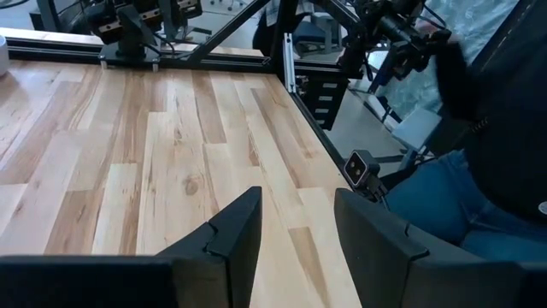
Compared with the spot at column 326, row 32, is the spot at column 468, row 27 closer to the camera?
yes
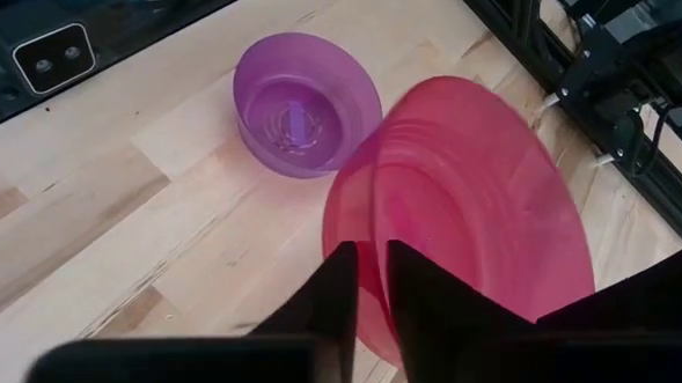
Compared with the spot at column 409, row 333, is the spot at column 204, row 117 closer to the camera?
no
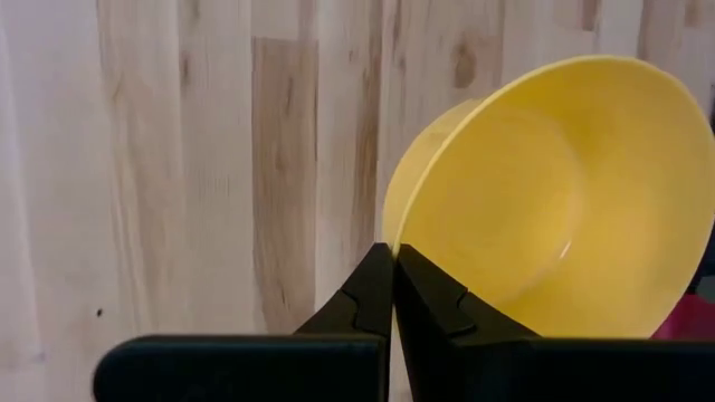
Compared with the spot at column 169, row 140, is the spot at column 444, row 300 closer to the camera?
yes
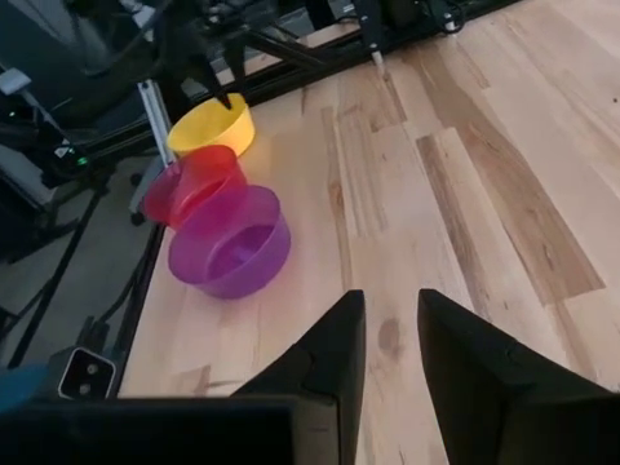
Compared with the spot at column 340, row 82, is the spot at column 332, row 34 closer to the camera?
no
